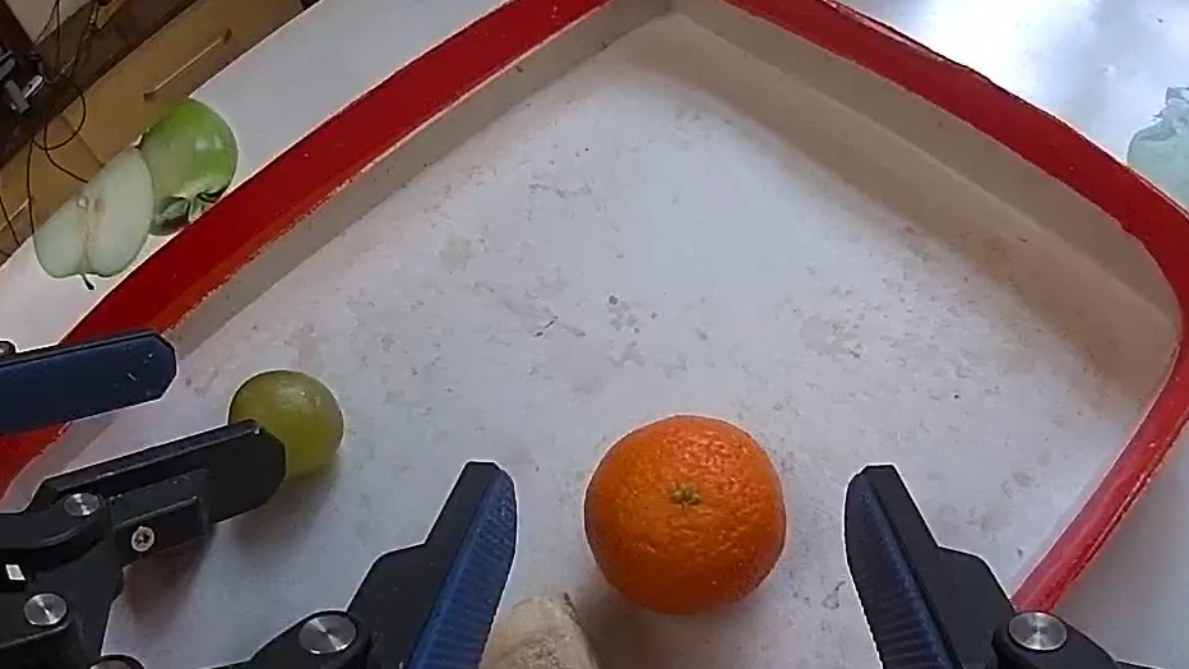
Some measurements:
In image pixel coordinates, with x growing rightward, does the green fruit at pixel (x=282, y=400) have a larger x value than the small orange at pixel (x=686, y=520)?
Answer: no
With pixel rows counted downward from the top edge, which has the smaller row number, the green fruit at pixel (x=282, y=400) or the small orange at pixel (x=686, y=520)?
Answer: the green fruit
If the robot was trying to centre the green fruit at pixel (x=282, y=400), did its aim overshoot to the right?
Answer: yes
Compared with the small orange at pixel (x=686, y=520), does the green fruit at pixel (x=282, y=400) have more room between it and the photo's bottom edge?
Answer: yes
